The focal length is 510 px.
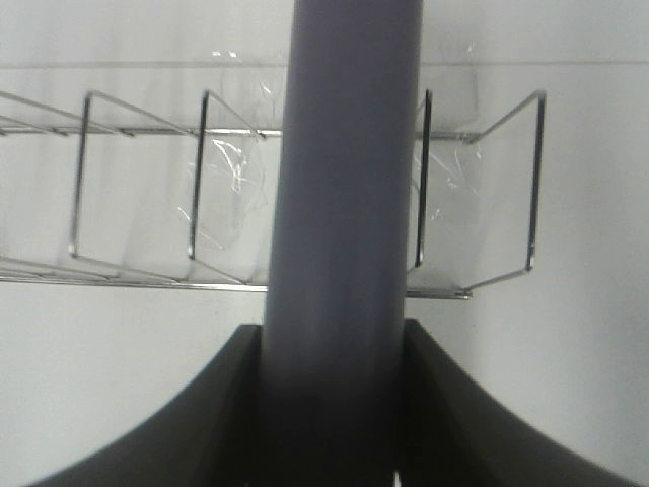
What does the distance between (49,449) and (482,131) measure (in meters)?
0.275

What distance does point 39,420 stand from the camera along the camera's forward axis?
0.871ft

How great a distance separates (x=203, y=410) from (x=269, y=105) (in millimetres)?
210

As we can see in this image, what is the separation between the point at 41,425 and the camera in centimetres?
26.5

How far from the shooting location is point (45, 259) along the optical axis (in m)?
0.271

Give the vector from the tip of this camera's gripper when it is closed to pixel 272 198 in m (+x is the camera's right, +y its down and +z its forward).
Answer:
(-0.028, -0.046, 0.144)

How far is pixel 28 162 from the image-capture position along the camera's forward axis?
0.276m

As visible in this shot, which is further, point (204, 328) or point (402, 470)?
point (204, 328)

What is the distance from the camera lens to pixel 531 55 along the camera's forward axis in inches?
10.10

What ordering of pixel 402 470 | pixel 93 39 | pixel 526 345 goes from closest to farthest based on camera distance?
pixel 402 470 < pixel 526 345 < pixel 93 39

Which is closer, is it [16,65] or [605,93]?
[605,93]

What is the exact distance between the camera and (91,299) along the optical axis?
0.879ft

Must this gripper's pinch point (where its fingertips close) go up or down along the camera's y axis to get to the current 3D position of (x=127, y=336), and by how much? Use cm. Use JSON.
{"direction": "down", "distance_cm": 2.6}

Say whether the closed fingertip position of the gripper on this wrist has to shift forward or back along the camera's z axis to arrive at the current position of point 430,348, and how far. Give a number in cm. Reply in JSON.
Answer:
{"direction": "back", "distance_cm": 1.8}

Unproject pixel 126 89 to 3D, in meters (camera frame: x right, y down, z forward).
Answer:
(-0.107, -0.073, 0.274)

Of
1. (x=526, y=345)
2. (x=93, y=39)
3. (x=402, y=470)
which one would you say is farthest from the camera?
(x=93, y=39)

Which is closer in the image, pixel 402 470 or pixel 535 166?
pixel 402 470

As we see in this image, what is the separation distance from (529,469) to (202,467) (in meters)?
0.041

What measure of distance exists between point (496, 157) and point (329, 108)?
0.177 meters

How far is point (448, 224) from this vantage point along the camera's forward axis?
0.255 metres

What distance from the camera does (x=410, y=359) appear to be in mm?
98

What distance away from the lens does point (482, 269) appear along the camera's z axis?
252 mm

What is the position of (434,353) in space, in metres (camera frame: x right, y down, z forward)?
(0.021, 0.025, 0.100)

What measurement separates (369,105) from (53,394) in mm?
249

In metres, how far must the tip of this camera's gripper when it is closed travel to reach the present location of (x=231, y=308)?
0.150

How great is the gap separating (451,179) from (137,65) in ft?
0.581

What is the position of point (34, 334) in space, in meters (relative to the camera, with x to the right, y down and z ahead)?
(-0.152, 0.057, 0.269)
